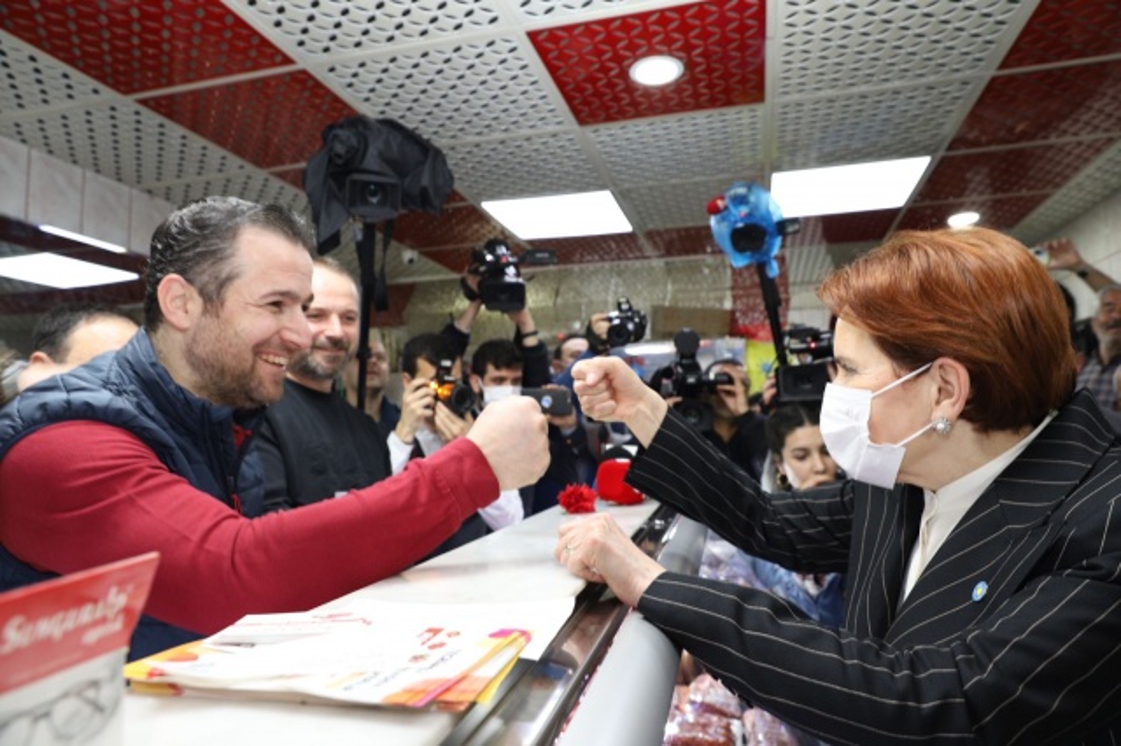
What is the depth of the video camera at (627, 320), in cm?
303.9
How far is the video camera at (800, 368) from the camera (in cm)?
240.0
